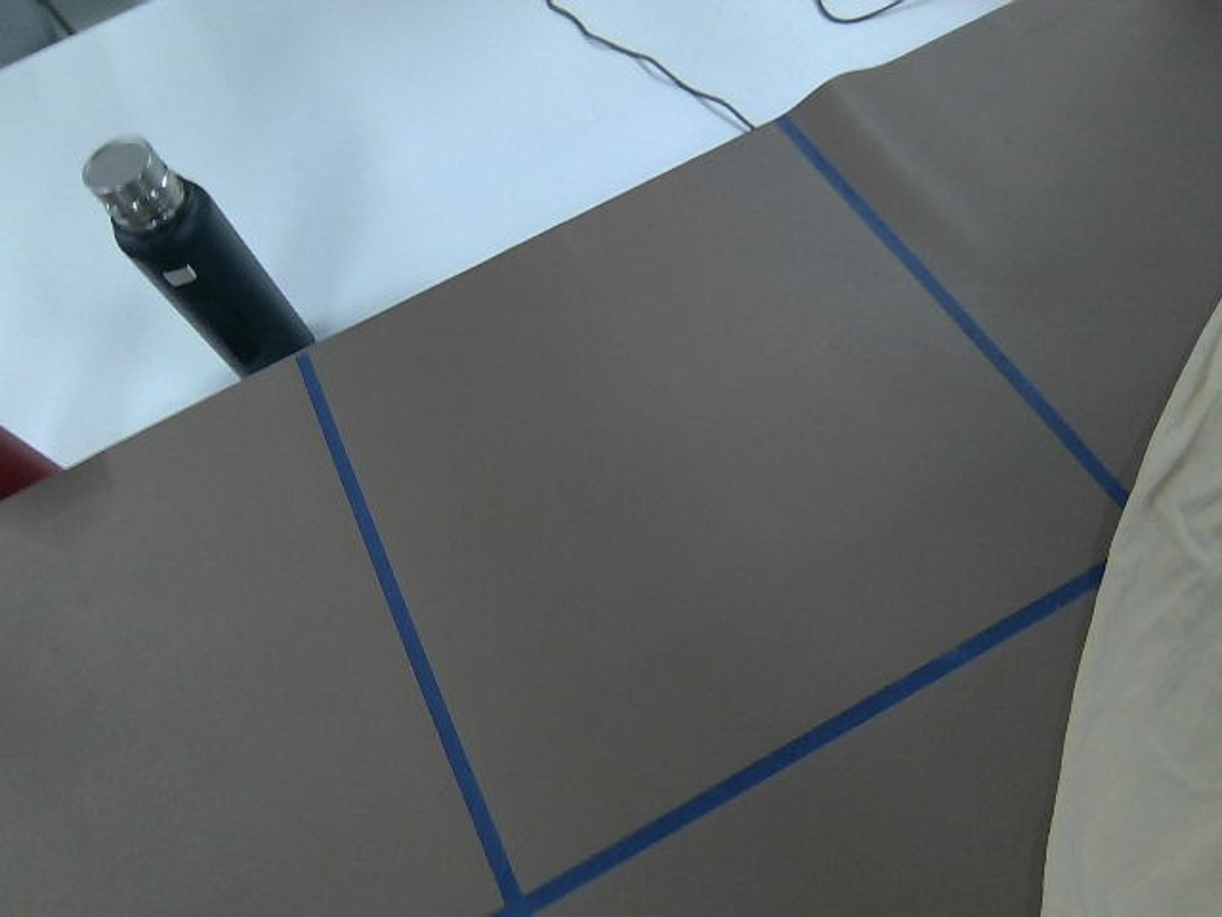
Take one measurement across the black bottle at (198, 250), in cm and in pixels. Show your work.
Actual size ≈ 6.9 cm
Endpoints: (155, 288), (230, 223)
Size in the image = √((230 − 155)² + (288 − 223)²) = 99 px
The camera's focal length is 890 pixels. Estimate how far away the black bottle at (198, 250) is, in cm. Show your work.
Distance from the camera = focal length × actual size / size in the image = 890 × 6.9 / 99 = 62.0 cm
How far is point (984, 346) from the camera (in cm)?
56.5
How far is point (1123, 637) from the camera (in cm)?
47.1
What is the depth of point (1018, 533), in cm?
50.6
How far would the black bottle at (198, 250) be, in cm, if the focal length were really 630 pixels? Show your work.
Distance from the camera = focal length × actual size / size in the image = 630 × 6.9 / 99 = 43.9 cm
